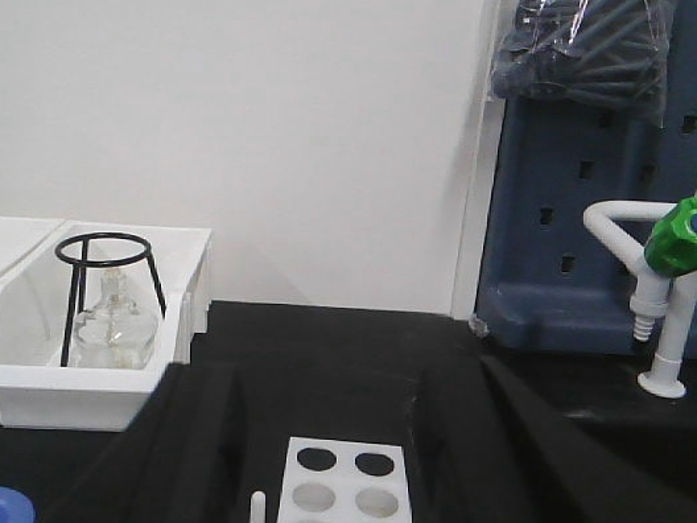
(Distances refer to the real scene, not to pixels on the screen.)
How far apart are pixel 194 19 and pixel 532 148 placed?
38.8 cm

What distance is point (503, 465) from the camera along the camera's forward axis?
89 millimetres

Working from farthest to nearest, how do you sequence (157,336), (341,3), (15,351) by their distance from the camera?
(341,3)
(157,336)
(15,351)

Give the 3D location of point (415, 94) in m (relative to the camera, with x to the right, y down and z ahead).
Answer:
(0.074, -0.185, 0.721)

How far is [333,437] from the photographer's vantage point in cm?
56.1

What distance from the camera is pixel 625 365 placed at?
71.7 cm

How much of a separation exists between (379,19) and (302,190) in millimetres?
206

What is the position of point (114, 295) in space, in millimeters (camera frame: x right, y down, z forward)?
(-214, 31, 599)

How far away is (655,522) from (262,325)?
689 mm

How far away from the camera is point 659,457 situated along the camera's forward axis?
63.7 cm

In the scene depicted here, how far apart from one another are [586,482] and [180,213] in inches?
28.40

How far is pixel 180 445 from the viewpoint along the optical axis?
9.0 centimetres

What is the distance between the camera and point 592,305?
2.455ft

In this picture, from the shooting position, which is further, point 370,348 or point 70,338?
point 370,348

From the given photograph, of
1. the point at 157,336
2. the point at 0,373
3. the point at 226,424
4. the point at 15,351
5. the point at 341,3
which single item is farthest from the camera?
the point at 341,3

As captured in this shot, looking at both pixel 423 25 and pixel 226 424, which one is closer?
pixel 226 424

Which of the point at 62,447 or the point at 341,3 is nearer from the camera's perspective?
the point at 62,447

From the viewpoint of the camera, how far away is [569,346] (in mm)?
704

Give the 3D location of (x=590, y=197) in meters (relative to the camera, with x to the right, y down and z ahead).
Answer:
(0.268, -0.071, 0.738)

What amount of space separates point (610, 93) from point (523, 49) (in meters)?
0.096

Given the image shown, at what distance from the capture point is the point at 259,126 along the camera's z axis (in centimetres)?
72.6

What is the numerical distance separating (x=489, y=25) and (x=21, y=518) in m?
0.610

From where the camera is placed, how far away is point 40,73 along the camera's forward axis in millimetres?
698
